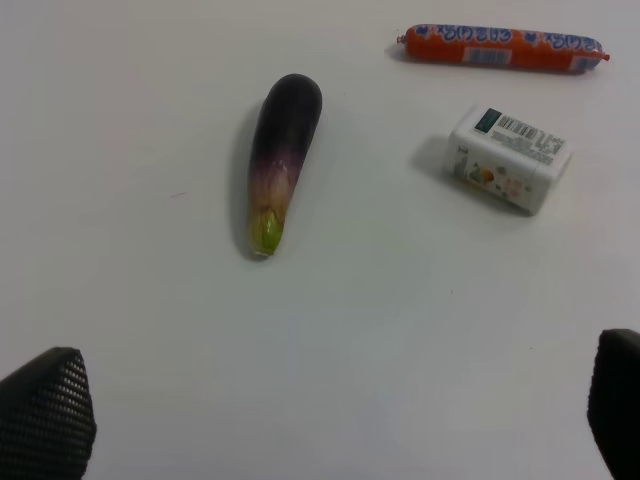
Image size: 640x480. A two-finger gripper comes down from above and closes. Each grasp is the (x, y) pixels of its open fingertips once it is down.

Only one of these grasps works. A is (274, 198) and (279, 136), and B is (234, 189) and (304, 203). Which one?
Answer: B

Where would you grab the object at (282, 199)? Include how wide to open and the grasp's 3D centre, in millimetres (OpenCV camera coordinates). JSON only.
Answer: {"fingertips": [[238, 159], [316, 173]], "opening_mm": 61, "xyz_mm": [-34, -56, 455]}

